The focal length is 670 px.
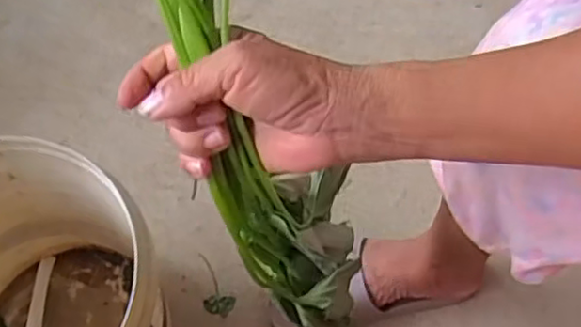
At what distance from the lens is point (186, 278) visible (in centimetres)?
78.6

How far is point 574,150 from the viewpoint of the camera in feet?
1.069

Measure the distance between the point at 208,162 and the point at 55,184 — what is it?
13.87 inches

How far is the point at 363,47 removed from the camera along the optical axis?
91.8 cm

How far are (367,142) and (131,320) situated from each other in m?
0.278

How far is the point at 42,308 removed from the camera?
754 mm

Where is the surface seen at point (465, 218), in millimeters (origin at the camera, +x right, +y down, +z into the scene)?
(132, 41, 514)

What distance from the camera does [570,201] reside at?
410mm

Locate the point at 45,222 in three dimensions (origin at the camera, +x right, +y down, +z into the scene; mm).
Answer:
(-270, 65, 716)

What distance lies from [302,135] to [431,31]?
64.2 cm

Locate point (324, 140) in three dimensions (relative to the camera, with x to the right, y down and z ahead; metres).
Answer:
(0.016, -0.011, 0.326)

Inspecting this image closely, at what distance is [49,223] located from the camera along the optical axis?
28.42 inches

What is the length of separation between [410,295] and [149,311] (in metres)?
0.315

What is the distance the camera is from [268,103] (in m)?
0.314

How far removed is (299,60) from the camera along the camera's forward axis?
1.047ft

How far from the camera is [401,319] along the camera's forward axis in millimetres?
758
